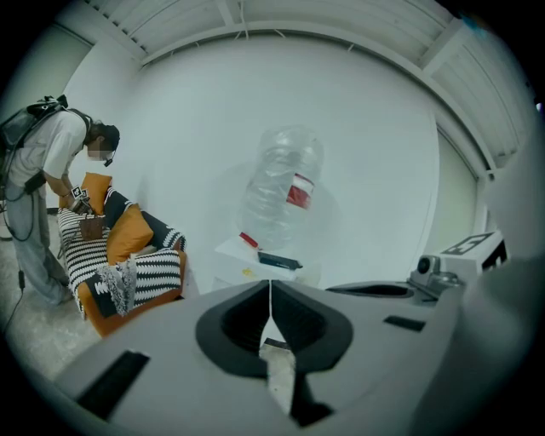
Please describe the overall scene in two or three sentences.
A wide-angle view from a gripper shows a room with plain white walls, with the gripper's dark jaws in the foreground. A large clear plastic bottle with a red and white label is near the centre, with a red item and a dark item close to it. On the left, a person wearing a backpack leans over a sofa with orange cushions and black-and-white patterned fabric.
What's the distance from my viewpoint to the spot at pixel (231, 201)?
73.7 cm
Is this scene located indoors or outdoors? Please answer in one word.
Indoors
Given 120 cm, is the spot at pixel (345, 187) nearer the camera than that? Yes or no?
Yes
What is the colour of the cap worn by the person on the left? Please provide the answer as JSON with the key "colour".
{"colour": "black"}
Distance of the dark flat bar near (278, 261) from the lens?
43.4 cm
